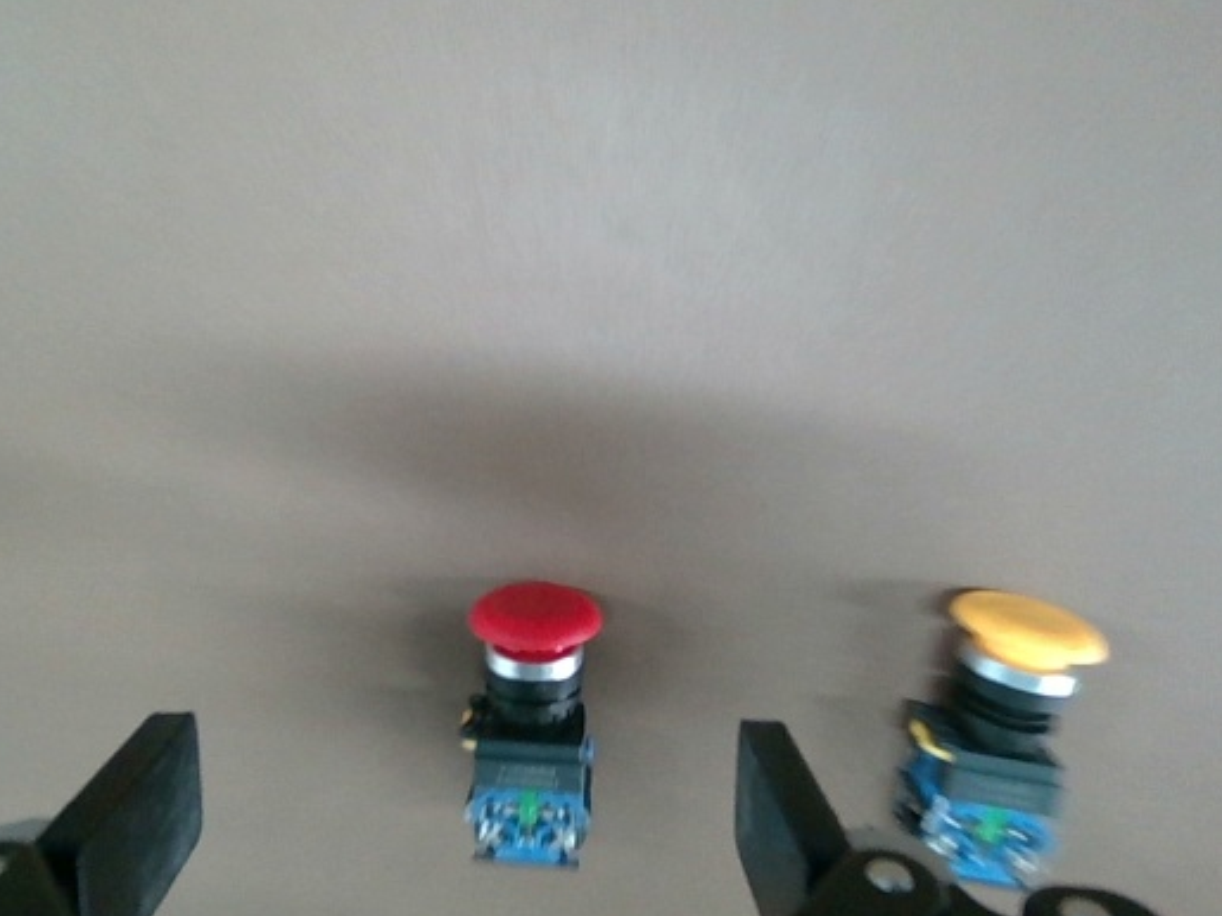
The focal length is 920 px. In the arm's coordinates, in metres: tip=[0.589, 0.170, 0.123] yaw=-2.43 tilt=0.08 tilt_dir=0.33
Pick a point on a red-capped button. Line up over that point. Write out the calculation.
Red-capped button: at (535, 620)
Spot straight below the gripper: (527, 565)
Offset right in the picture ≈ 0.004 m
Offset up in the picture ≈ -0.011 m
Picture right, in the arm's axes = (cos(yaw), sin(yaw)) = (cos(-2.43), sin(-2.43)) = (-0.757, -0.653)
Picture up, in the arm's axes = (-sin(yaw), cos(yaw)) = (0.653, -0.757)
Move = offset right · picture right + offset up · picture up = 0.004 · (-0.757, -0.653) + (-0.011) · (0.653, -0.757) = (-0.010, 0.006) m
Goal = tip + move = (0.589, 0.170) + (-0.010, 0.006) = (0.579, 0.176) m
Distance to move = √((-0.010)² + 0.006²) = 0.012 m
Lined up to begin with (within 0.02 m)? 0.012 < 0.02, so yes
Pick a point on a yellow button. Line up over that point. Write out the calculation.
Yellow button: at (1023, 632)
Spot straight below the gripper: (527, 565)
Offset right in the picture ≈ 0.141 m
Offset up in the picture ≈ -0.014 m
Picture right, in the arm's axes = (cos(yaw), sin(yaw)) = (cos(-2.43), sin(-2.43)) = (-0.757, -0.653)
Picture up, in the arm's axes = (-sin(yaw), cos(yaw)) = (0.653, -0.757)
Move = offset right · picture right + offset up · picture up = 0.141 · (-0.757, -0.653) + (-0.014) · (0.653, -0.757) = (-0.116, -0.081) m
Goal = tip + move = (0.589, 0.170) + (-0.116, -0.081) = (0.473, 0.089) m
Distance to move = √((-0.116)² + (-0.081)²) = 0.141 m
Lined up to begin with (within 0.02 m)? 0.141 ≥ 0.02, so no
